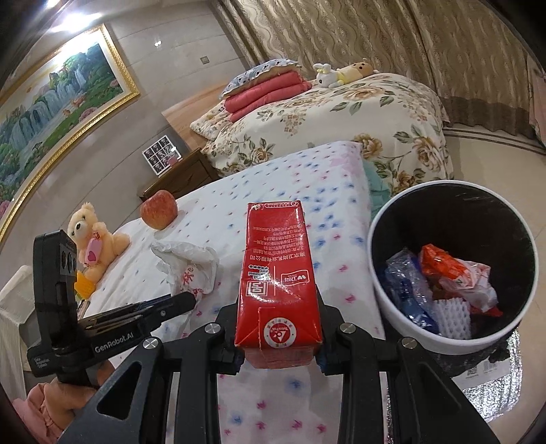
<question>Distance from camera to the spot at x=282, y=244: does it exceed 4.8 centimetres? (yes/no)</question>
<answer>Yes.</answer>
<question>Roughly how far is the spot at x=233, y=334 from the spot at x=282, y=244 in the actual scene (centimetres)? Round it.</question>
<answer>5 centimetres.</answer>
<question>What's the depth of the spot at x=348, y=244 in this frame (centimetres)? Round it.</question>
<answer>18 centimetres.</answer>
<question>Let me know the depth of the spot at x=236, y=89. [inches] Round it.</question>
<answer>46 inches.</answer>
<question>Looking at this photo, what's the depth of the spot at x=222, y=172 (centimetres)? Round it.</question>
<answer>142 centimetres.</answer>
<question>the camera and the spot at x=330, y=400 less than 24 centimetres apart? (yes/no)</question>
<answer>Yes.</answer>
